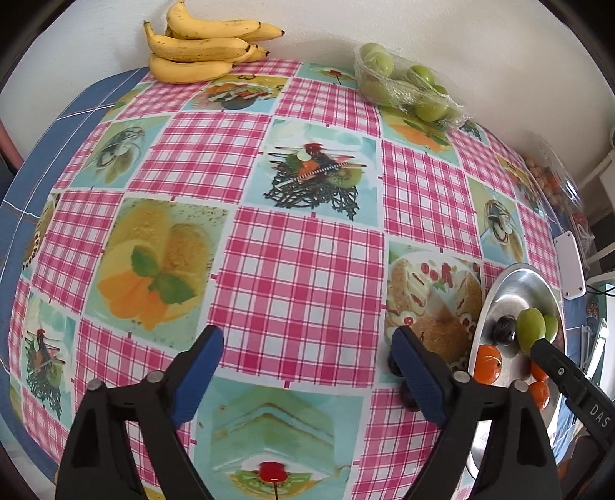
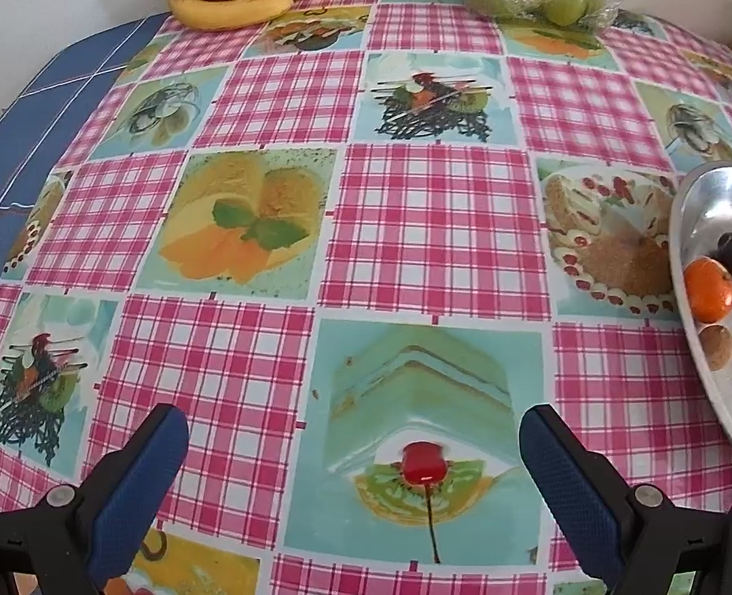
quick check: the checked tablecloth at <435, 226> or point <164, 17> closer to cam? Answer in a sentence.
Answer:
Between point <164, 17> and the checked tablecloth at <435, 226>, the nearer to the camera turns out to be the checked tablecloth at <435, 226>.
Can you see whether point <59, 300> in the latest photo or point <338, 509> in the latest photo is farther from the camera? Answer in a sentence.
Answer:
Of the pair point <59, 300> in the latest photo and point <338, 509> in the latest photo, the one farther out is point <59, 300> in the latest photo.
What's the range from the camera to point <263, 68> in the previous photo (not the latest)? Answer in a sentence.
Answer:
Relative to the camera, point <263, 68> in the previous photo (not the latest) sits at a depth of 279 millimetres.
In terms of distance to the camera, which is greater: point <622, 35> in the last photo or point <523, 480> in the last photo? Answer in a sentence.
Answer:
Depth comparison of point <622, 35> in the last photo and point <523, 480> in the last photo: the farther is point <622, 35> in the last photo.
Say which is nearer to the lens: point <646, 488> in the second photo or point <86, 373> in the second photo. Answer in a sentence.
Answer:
Of point <646, 488> in the second photo and point <86, 373> in the second photo, the camera is closer to point <646, 488> in the second photo.
